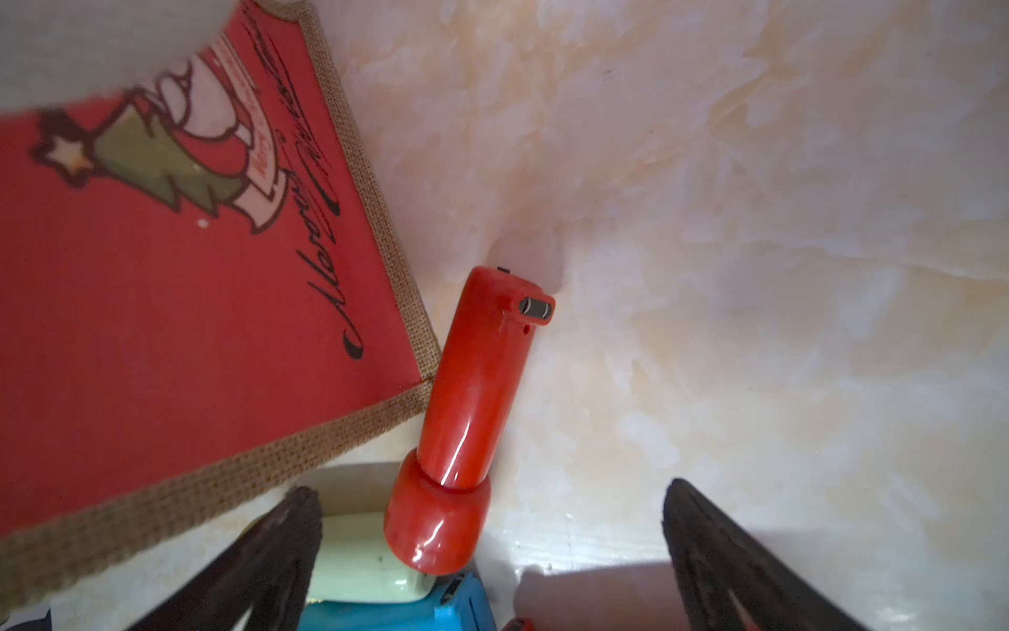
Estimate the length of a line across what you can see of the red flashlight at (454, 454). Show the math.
Real size: about 12.3 cm
Edge pixels: (417, 569), (514, 276)
Size in pixels = sqrt((514 - 417)^2 + (569 - 276)^2) = 309 px
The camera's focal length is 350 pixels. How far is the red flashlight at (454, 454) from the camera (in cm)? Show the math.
Depth = focal length * real size / size in pixels = 350 * 12.3 / 309 = 13.9 cm
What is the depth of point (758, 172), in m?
0.14
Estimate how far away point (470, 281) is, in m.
0.15
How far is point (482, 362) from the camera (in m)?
0.15
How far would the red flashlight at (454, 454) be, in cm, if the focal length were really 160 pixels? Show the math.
Depth = focal length * real size / size in pixels = 160 * 12.3 / 309 = 6.4 cm
